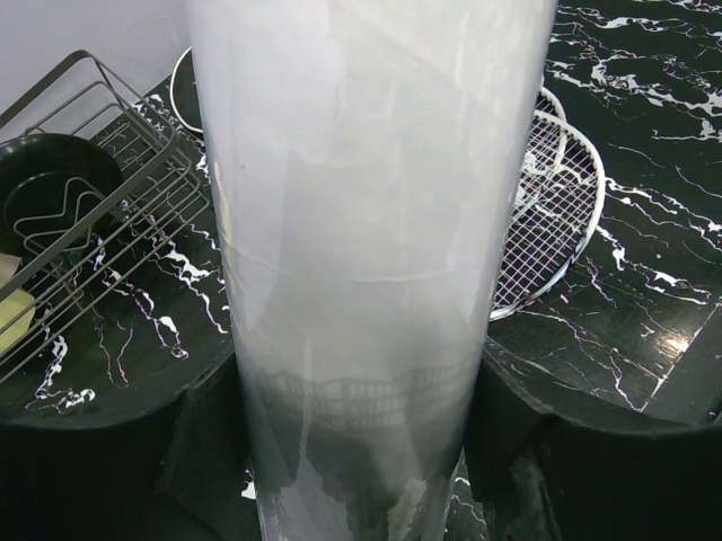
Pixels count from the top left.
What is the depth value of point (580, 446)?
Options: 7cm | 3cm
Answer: 7cm
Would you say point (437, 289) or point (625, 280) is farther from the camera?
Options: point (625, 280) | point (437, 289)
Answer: point (625, 280)
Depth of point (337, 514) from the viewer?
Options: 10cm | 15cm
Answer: 10cm
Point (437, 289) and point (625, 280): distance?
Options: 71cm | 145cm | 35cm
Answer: 35cm
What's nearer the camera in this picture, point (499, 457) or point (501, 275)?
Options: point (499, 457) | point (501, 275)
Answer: point (499, 457)
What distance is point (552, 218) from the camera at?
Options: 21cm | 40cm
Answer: 40cm
